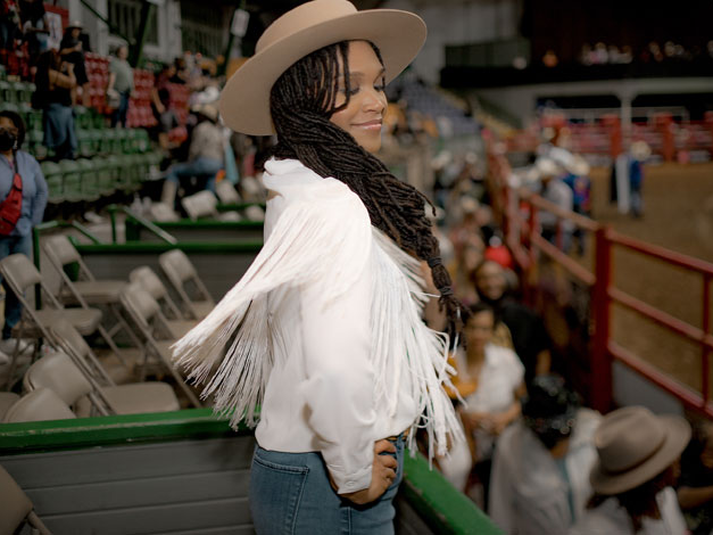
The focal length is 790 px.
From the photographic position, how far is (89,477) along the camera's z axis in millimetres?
2227

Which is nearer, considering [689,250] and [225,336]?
[225,336]

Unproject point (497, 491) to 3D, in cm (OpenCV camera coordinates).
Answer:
(51, 80, 285)

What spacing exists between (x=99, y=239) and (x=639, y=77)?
86.2 ft

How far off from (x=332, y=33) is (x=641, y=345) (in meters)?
5.62

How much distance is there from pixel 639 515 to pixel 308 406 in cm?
149

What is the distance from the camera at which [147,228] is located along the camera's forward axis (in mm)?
6081

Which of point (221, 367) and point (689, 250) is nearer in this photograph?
point (221, 367)

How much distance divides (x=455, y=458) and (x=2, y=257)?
77.9 inches

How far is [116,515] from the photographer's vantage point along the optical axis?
7.40 ft

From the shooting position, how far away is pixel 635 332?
6.80 metres

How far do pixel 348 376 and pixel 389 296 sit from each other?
10.5 inches

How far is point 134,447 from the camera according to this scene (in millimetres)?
2256

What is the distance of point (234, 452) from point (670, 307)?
6.22 metres

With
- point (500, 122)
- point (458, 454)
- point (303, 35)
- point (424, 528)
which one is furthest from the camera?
point (500, 122)

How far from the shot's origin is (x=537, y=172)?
10.9 m

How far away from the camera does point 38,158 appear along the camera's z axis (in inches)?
135

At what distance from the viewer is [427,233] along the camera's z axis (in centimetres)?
148

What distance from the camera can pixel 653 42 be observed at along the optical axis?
1286 inches

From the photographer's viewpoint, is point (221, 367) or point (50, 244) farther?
point (50, 244)

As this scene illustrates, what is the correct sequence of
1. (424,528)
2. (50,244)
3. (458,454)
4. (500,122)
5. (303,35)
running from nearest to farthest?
(303,35)
(424,528)
(458,454)
(50,244)
(500,122)

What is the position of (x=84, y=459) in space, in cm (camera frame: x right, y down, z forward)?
(-77, 55, 222)

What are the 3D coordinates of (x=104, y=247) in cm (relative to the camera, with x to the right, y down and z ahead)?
(-163, -13, 505)
